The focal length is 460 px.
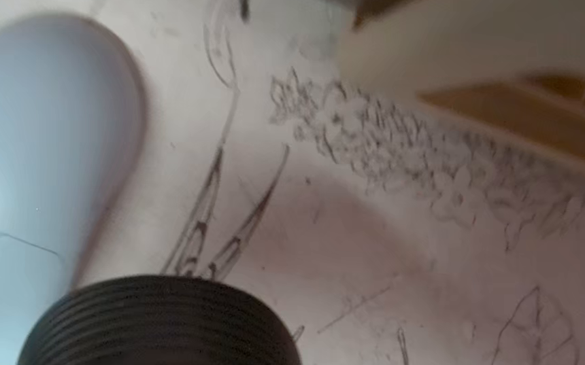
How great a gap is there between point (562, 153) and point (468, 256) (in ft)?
0.14

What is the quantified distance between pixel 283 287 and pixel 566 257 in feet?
0.35

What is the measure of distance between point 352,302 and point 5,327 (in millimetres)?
124

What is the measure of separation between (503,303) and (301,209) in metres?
0.09

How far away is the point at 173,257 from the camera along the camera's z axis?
0.526ft

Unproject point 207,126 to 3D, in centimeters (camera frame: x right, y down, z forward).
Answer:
(-3.0, -1.8, 16.1)

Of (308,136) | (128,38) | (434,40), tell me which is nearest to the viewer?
(434,40)

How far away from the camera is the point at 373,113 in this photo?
7.04 inches

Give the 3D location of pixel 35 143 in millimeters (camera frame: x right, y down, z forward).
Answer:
(-71, -11, 116)

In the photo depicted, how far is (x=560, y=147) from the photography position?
0.18m

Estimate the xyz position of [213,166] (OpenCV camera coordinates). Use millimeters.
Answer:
(-28, -5, 162)

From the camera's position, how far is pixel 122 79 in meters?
0.14

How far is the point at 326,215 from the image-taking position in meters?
0.18

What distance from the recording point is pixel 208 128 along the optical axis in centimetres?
16.1

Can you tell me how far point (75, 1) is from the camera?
14.5 cm

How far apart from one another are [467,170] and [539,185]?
2.7cm

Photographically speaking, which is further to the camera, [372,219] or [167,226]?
[372,219]

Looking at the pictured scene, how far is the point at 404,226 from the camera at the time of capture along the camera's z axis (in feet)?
0.61

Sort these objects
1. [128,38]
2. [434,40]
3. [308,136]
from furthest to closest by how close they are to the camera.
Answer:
[308,136]
[128,38]
[434,40]

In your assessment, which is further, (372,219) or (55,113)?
(372,219)

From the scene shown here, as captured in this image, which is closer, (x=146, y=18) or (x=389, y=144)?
(x=146, y=18)

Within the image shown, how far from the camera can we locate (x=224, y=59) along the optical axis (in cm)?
16.1

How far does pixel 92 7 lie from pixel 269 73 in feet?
0.21
